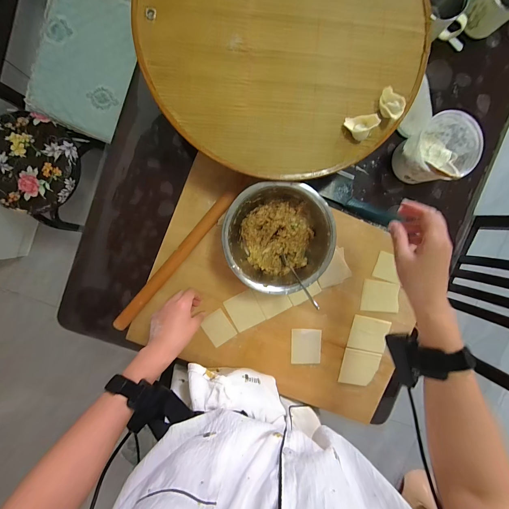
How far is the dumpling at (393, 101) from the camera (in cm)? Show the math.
Opposite edges: (390, 86), (390, 119)
True span ≈ 5.2 cm
Span in the image = 119 - 86 = 33 px
Focal length ≈ 260 px
Depth = focal length × true span / span in the image = 260 × 5.2 / 33 = 41.0 cm
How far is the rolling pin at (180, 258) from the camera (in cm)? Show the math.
Opposite edges: (233, 192), (116, 329)
True span ≈ 36.1 cm
Span in the image = √((233 - 116)² + (329 - 192)²) = 180 px
Depth = focal length × true span / span in the image = 260 × 36.1 / 180 = 52.1 cm
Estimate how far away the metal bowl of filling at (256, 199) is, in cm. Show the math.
Opposite edges: (221, 237), (336, 237)
True span ≈ 21.6 cm
Span in the image = 336 - 221 = 115 px
Depth = focal length × true span / span in the image = 260 × 21.6 / 115 = 48.8 cm
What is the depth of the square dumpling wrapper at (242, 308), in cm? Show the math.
Opposite edges: (236, 295), (251, 327)
True span ≈ 7.5 cm
Span in the image = √((251 - 236)² + (327 - 295)²) = 35 px
Depth = focal length × true span / span in the image = 260 × 7.5 / 35 = 55.7 cm
